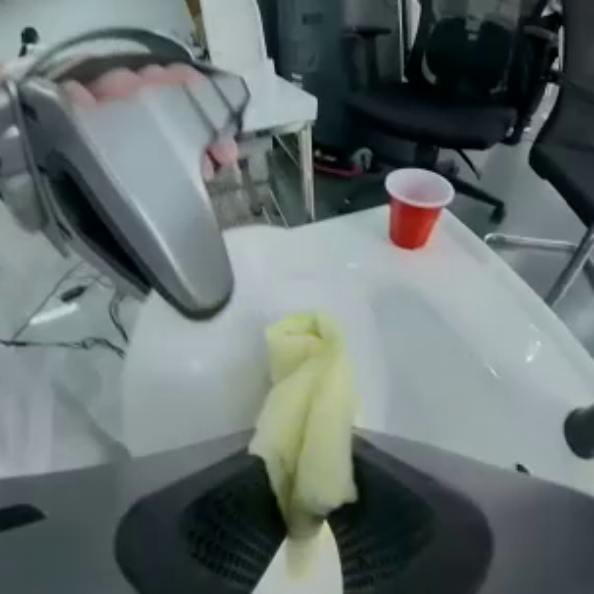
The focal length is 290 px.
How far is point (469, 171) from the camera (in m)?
1.054
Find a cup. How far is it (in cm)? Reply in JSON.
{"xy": [422, 193], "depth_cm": 32.1}
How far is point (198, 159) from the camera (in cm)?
9.0
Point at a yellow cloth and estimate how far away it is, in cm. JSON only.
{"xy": [304, 424], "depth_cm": 8.5}
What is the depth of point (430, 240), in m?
0.353
